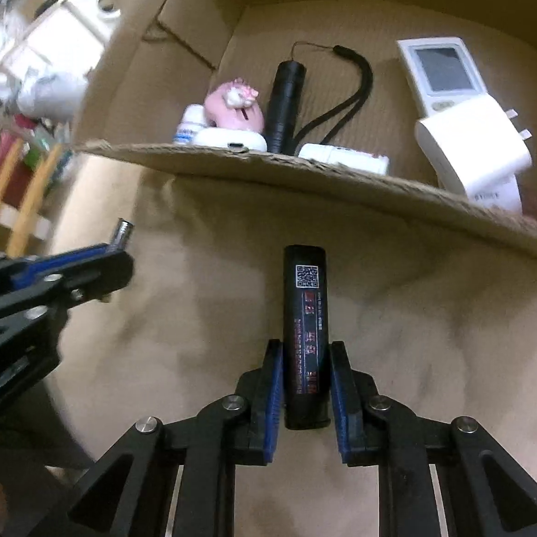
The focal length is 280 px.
Input: What's the depth to the black stick, in cm? Answer in a sentence.
Output: The depth of the black stick is 11.4 cm.
Input: Would you mind estimating how wide the black stick is, in cm? Answer in a sentence.
Output: For the black stick, the width is 1.9 cm.
